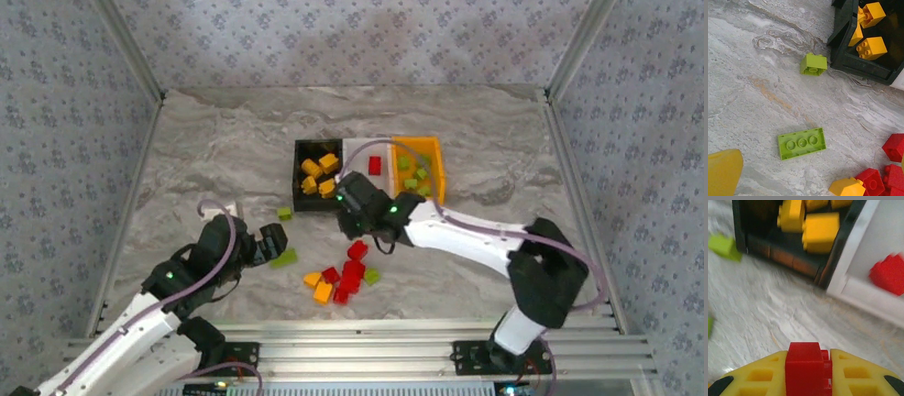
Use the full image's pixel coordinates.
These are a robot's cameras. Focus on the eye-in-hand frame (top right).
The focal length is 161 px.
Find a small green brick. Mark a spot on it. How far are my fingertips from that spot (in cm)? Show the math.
Where the fingertips would meet: at (822, 158), depth ≈ 9.3 cm
Small green brick: at (814, 65), depth ≈ 22.7 cm
Ahead = object depth - fingertip depth = 22.7 - 9.3 = 13.4 cm
Right of the fingertips ≈ -0.9 cm
Down from the fingertips ≈ -8.2 cm
Distance = sqrt(ahead^2 + right^2 + down^2) = sqrt(13.4^2 + (-0.9)^2 + (-8.2)^2) = 15.7 cm
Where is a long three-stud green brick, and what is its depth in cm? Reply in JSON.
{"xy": [802, 143], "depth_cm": 21.9}
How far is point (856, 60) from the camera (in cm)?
24.6
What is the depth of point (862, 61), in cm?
24.8
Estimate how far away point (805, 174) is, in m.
0.219
